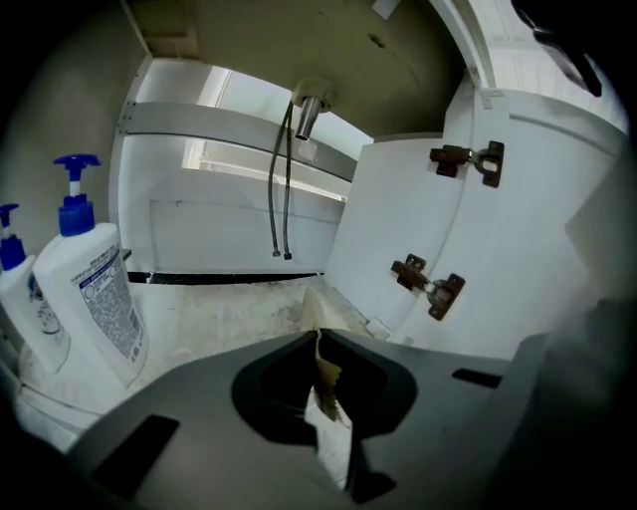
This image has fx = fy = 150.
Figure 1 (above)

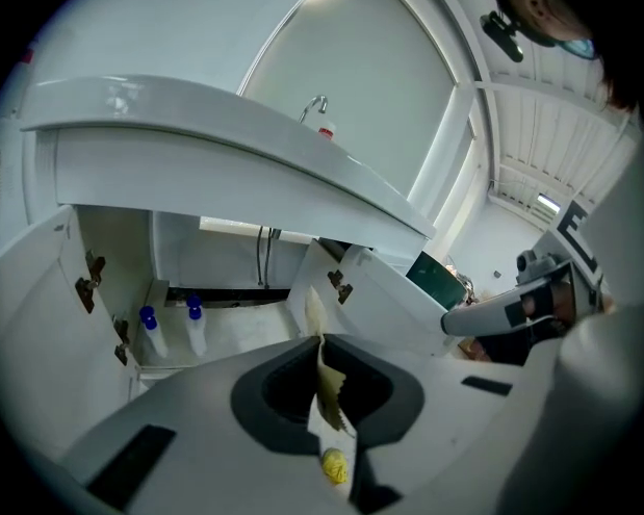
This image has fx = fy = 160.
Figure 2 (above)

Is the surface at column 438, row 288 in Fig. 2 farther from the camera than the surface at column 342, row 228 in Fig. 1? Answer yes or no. yes
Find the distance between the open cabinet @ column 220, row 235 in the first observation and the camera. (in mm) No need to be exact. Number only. 412
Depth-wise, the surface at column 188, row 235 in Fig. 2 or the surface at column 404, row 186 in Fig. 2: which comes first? surface at column 188, row 235 in Fig. 2
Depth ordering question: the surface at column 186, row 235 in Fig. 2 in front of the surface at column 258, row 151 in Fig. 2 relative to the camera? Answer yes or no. no
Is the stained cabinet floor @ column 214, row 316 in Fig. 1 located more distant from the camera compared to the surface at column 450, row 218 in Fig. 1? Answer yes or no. yes
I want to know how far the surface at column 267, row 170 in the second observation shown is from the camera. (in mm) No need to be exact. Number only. 174
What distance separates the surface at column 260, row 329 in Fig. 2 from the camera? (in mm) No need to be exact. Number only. 537
